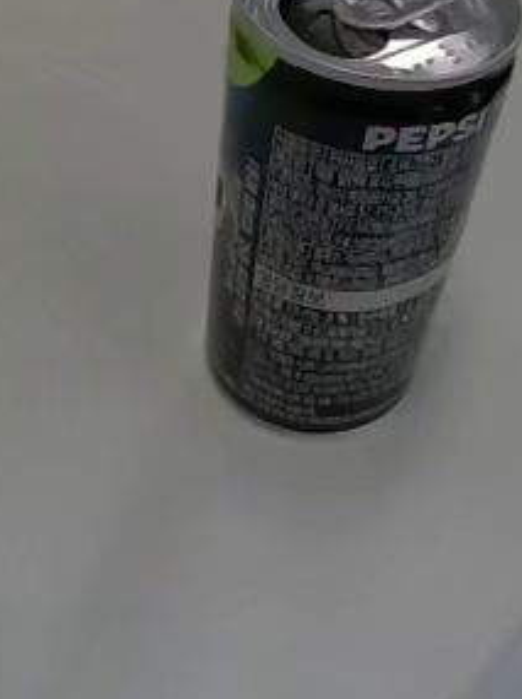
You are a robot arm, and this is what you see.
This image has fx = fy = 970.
farther item, the can at (363, 180) vs the spot at (82, 543): the spot at (82, 543)
the spot at (143, 347) distance from viewpoint: 24.1 centimeters
more remote of the spot at (236, 84) and the spot at (113, 665): the spot at (113, 665)
nearer of the spot at (371, 624) and the spot at (42, 342): the spot at (371, 624)
the spot at (417, 300) range from camera: 19.8 centimeters
estimated 3D distance, the spot at (417, 300) to the can at (363, 180): 4.1 centimeters
straight-line distance the spot at (113, 665) to the spot at (42, 342): 8.1 centimeters
